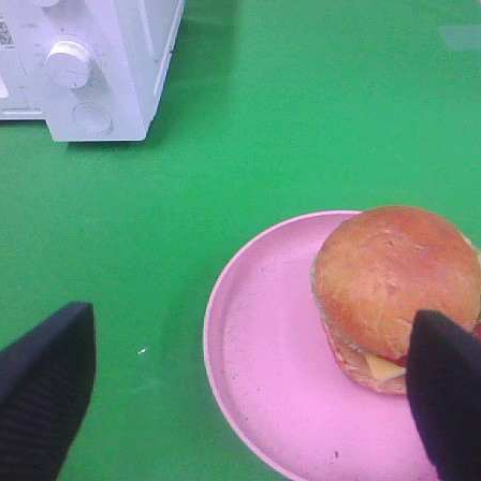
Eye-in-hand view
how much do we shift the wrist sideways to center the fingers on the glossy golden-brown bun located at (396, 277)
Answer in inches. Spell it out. Three inches to the right
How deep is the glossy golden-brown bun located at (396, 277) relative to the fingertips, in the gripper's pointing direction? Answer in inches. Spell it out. Seven inches
